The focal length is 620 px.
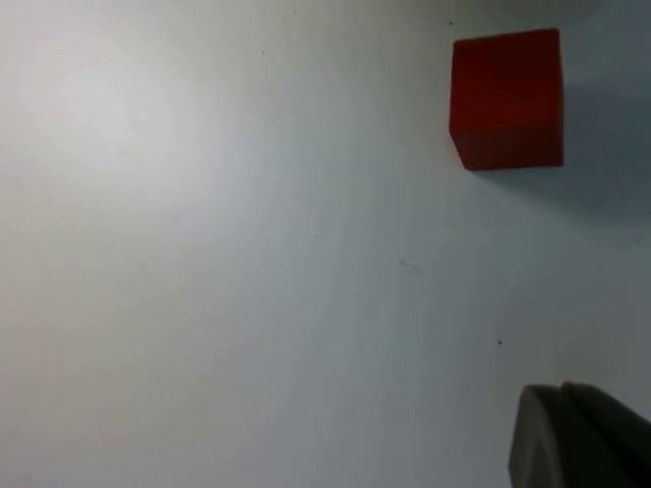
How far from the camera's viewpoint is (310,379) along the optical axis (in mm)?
337

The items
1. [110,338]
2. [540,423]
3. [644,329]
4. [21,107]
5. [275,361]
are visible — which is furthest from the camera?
[21,107]

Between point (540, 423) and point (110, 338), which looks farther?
point (110, 338)

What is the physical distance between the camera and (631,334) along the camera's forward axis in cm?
28.5

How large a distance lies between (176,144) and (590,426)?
36.7cm

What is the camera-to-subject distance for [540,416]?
106 millimetres

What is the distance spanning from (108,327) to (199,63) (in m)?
0.191

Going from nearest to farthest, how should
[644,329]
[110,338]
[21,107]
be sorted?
1. [644,329]
2. [110,338]
3. [21,107]

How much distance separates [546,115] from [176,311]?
0.237m

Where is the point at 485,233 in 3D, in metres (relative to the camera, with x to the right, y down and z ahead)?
(0.084, -0.015, 0.324)

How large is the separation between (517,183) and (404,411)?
132 millimetres

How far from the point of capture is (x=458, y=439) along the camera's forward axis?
0.299 m

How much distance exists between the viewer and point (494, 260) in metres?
0.318

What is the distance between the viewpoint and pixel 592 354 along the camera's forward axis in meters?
0.289

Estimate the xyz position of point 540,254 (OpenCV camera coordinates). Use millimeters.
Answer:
(108, -4, 311)

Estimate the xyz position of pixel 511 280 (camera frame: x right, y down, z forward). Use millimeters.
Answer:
(94, 9, 312)

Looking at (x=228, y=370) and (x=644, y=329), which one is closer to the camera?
(x=644, y=329)

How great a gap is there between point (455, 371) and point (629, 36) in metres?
0.198

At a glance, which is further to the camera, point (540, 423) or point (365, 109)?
point (365, 109)

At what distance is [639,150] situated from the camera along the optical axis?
1.010ft

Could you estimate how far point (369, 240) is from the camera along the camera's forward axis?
1.141ft

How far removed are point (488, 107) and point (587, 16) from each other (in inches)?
4.06

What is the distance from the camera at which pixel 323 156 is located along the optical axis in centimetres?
37.5
